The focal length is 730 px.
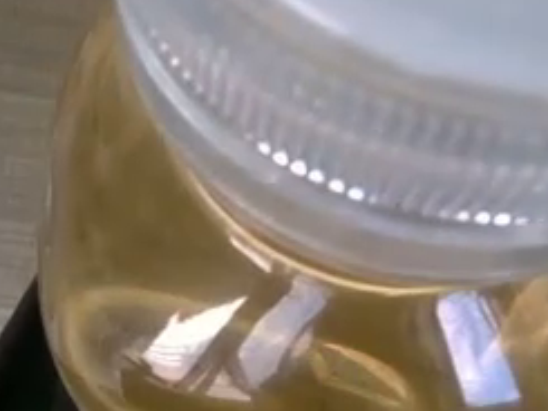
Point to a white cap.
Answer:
[499,16]

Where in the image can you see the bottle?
[356, 387]

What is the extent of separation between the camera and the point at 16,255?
0.199 meters

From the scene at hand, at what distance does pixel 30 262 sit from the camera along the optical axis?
199 mm

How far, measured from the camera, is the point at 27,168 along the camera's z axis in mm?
211

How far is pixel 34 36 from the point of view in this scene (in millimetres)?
230

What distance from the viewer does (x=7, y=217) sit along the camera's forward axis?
204 mm

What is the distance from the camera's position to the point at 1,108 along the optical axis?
0.219 metres
